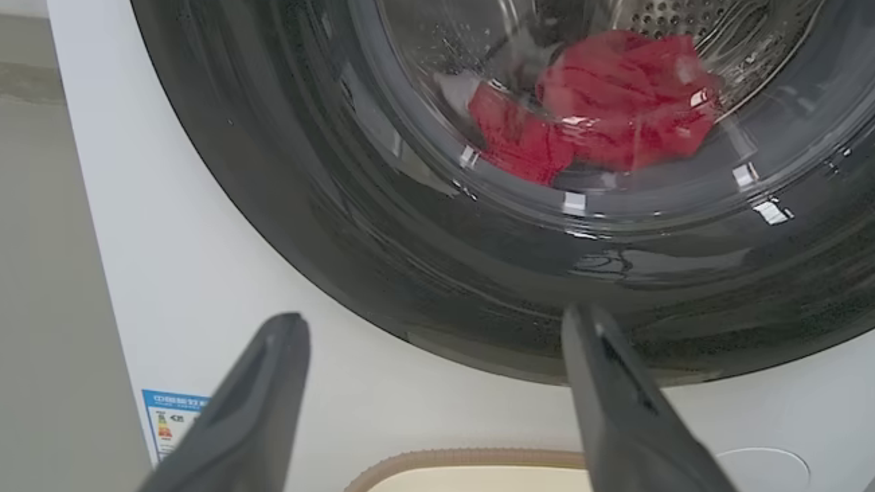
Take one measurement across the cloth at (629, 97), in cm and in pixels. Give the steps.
Actual span ≈ 14.8 cm
Endpoints: (483, 134), (714, 77)
Span in the image = sqrt((714 - 483)^2 + (134 - 77)^2) = 238 px
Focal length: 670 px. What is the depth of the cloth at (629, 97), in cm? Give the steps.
Depth = focal length * actual span / span in the image = 670 * 14.8 / 238 = 41.7 cm
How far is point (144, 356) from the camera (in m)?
0.45
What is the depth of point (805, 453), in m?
0.49
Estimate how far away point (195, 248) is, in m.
0.40
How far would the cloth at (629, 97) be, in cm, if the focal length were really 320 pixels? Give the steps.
Depth = focal length * actual span / span in the image = 320 * 14.8 / 238 = 19.9 cm
